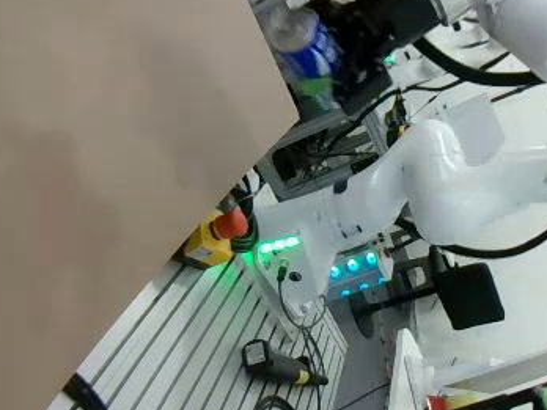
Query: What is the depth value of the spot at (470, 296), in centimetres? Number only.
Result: 336.2
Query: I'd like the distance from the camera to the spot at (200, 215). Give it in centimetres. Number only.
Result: 66.0
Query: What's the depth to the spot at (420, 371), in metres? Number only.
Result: 1.259
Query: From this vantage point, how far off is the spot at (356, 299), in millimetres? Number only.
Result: 3975
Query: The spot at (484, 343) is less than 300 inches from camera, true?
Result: Yes.
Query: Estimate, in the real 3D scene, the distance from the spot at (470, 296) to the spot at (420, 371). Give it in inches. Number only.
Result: 90.2
